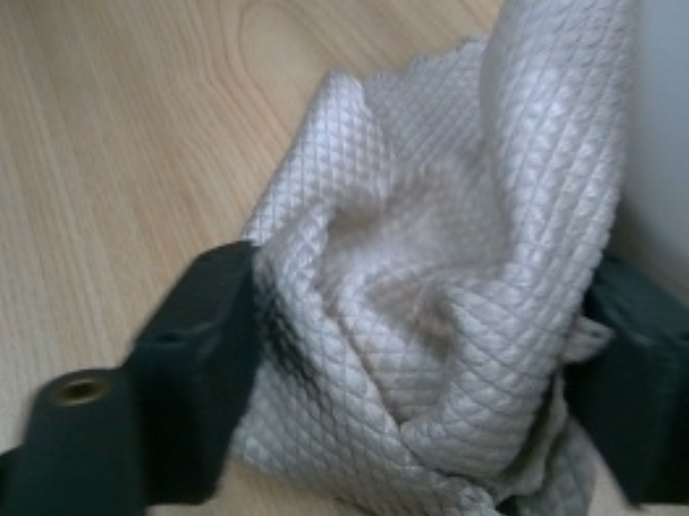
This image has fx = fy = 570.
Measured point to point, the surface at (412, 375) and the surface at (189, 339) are 3.1 cm apart.
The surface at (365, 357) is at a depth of 8.3 cm.
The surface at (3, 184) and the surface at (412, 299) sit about 10.9 cm from each other.
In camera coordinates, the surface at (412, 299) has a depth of 8.8 cm.
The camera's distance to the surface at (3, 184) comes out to 13.9 cm.
